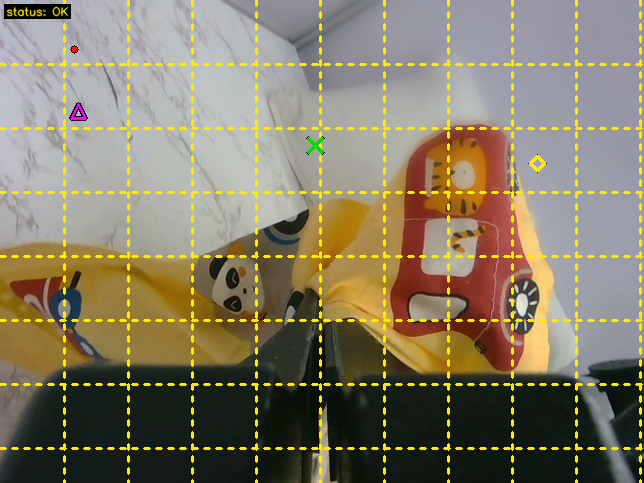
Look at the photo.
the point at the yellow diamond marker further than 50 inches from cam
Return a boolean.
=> False
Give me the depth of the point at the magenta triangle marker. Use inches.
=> 13.7
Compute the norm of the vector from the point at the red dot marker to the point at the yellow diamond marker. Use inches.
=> 28.7
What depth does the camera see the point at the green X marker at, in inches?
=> 24.8
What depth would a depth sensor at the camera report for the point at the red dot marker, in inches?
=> 14.4
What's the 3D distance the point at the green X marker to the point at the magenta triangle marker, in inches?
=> 13.7
